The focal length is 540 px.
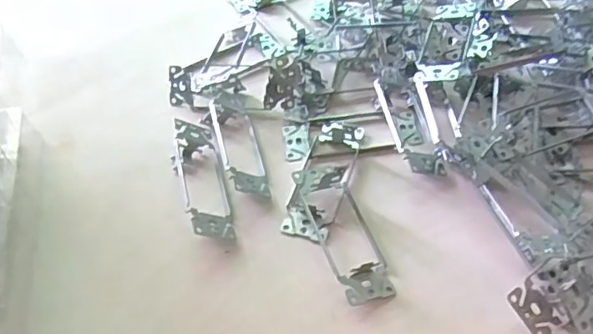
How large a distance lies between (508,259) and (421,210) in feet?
0.213

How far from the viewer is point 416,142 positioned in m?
0.419

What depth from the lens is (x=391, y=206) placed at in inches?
15.23

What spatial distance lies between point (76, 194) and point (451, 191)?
0.903ft

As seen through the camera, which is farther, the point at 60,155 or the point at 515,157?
the point at 60,155

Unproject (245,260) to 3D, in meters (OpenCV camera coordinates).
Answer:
(-0.034, 0.063, 0.366)

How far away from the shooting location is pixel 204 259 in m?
0.366

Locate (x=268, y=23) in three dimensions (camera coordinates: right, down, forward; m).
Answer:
(-0.026, -0.134, 0.508)

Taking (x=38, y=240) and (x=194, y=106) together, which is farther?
(x=194, y=106)

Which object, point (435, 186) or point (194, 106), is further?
point (194, 106)

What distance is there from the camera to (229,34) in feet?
1.655

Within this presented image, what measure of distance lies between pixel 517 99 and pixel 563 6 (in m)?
0.116

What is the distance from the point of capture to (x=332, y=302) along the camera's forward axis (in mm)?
344

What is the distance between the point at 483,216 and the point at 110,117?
0.990ft

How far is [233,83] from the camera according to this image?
45.7 cm

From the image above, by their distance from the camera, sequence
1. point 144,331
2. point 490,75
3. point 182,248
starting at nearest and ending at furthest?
point 144,331 < point 182,248 < point 490,75

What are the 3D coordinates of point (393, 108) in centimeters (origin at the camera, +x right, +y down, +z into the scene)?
(7.9, -4.7, 44.2)

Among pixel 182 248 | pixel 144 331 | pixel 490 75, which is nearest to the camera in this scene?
pixel 144 331

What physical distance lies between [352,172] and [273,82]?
0.101 m

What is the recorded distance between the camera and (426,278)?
352mm

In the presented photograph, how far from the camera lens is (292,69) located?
1.449ft

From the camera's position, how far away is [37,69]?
491 millimetres

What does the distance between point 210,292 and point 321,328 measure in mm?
74
